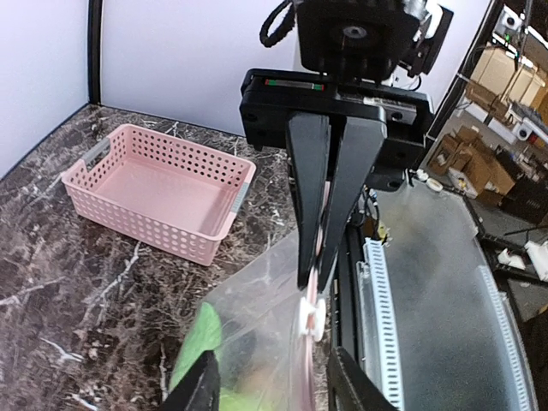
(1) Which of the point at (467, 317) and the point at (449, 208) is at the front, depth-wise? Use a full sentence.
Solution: Of the point at (467, 317) and the point at (449, 208), the one in front from the camera's view is the point at (467, 317).
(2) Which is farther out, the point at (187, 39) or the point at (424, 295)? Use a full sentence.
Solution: Of the point at (187, 39) and the point at (424, 295), the more distant from the viewpoint is the point at (187, 39).
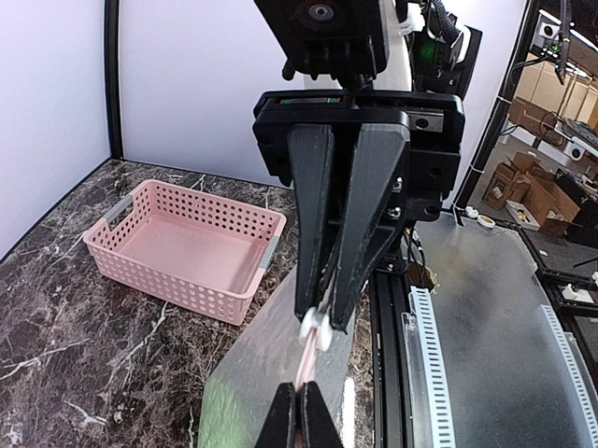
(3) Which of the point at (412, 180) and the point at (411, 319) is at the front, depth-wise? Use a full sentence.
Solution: Of the point at (412, 180) and the point at (411, 319), the one in front from the camera's view is the point at (412, 180).
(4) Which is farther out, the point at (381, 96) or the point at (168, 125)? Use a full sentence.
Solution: Of the point at (381, 96) and the point at (168, 125), the more distant from the viewpoint is the point at (168, 125).
